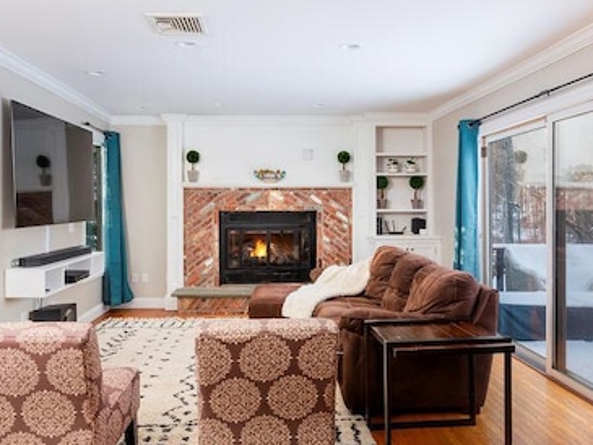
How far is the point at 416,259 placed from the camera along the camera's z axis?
4.17 metres

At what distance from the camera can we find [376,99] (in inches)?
216

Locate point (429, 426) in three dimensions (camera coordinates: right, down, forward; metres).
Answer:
(0.78, 1.20, 3.05)

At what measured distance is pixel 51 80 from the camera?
4.53 m

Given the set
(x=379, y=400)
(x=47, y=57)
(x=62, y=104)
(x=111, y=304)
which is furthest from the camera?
(x=111, y=304)

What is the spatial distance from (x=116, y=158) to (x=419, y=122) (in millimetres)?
3819

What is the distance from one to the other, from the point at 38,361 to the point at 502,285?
424 centimetres

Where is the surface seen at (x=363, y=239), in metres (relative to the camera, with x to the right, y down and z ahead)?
(0.84, 0.21, 6.46)

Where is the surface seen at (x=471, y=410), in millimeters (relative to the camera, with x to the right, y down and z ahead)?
(1047, 1120, 3091)

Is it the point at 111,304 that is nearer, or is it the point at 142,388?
the point at 142,388

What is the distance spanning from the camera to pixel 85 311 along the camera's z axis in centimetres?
573

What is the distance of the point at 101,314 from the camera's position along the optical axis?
614 centimetres

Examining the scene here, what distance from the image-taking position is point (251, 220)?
6476 mm

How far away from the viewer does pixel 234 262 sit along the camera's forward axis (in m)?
6.50

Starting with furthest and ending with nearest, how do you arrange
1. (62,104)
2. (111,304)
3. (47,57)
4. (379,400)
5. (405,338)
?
(111,304) > (62,104) > (47,57) > (379,400) > (405,338)

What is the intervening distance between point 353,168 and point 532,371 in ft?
10.6

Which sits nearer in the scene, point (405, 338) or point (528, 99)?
point (405, 338)

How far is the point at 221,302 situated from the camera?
6064 millimetres

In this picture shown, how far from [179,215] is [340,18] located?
3841 millimetres

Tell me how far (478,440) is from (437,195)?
147 inches

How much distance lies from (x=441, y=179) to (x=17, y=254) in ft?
14.9

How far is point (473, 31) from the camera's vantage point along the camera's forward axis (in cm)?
336

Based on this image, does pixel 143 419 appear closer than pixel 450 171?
Yes
